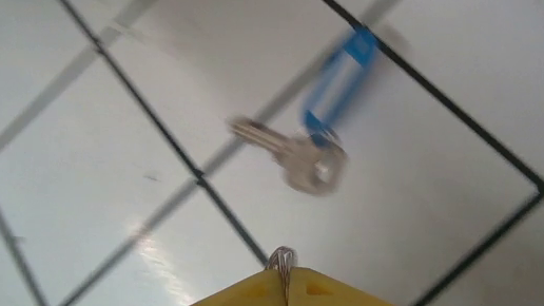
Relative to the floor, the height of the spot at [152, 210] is 0 centimetres.
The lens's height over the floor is 17 centimetres.
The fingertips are 8 centimetres off the floor.
